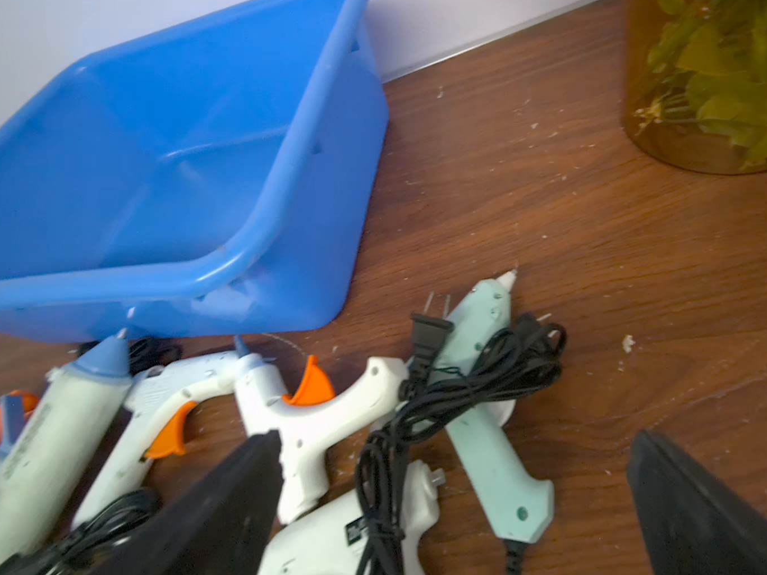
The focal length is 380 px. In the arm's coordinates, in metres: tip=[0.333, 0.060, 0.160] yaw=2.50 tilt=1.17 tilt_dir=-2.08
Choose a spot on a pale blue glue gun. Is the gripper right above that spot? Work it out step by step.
Pale blue glue gun: pixel (515, 497)
Going straight down, the gripper lands at: (523, 515)
Gap right in the image ≈ -0.003 m
Gap up in the image ≈ 0.008 m
Image right, in the arm's axes = (cos(yaw), sin(yaw)) = (cos(2.50), sin(2.50)) = (-0.801, 0.598)
Image up, in the arm's axes = (-sin(yaw), cos(yaw)) = (-0.598, -0.801)
Move = gap right × image right + gap up × image up = -0.003 × (-0.801, 0.598) + 0.008 × (-0.598, -0.801) = (-0.002, -0.008) m
Goal = tip + move = (0.333, 0.060) + (-0.002, -0.008) = (0.331, 0.052) m
Distance to move = √((-0.002)² + (-0.008)²) = 0.008 m
Lined up (within 0.02 m)? 0.008 < 0.02, so yes
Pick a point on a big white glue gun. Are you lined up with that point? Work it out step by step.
Big white glue gun: pixel (317, 546)
Going straight down, the gripper lands at: (523, 515)
Gap right in the image ≈ -0.110 m
Gap up in the image ≈ -0.010 m
Image right, in the arm's axes = (cos(yaw), sin(yaw)) = (cos(2.50), sin(2.50)) = (-0.801, 0.598)
Image up, in the arm's axes = (-sin(yaw), cos(yaw)) = (-0.598, -0.801)
Move = gap right × image right + gap up × image up = -0.110 × (-0.801, 0.598) + (-0.010) × (-0.598, -0.801) = (0.094, -0.058) m
Goal = tip + move = (0.333, 0.060) + (0.094, -0.058) = (0.427, 0.002) m
Distance to move = √(0.094² + (-0.058)²) = 0.110 m
Lined up (within 0.02 m)? 0.110 ≥ 0.02, so no
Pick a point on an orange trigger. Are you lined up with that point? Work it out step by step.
Orange trigger: pixel (317, 390)
Going straight down, the gripper lands at: (523, 515)
Gap right in the image ≈ -0.122 m
Gap up in the image ≈ 0.065 m
Image right, in the arm's axes = (cos(yaw), sin(yaw)) = (cos(2.50), sin(2.50)) = (-0.801, 0.598)
Image up, in the arm's axes = (-sin(yaw), cos(yaw)) = (-0.598, -0.801)
Move = gap right × image right + gap up × image up = -0.122 × (-0.801, 0.598) + 0.065 × (-0.598, -0.801) = (0.059, -0.125) m
Goal = tip + move = (0.333, 0.060) + (0.059, -0.125) = (0.392, -0.065) m
Distance to move = √(0.059² + (-0.125)²) = 0.138 m
Lined up (within 0.02 m)? 0.138 ≥ 0.02, so no
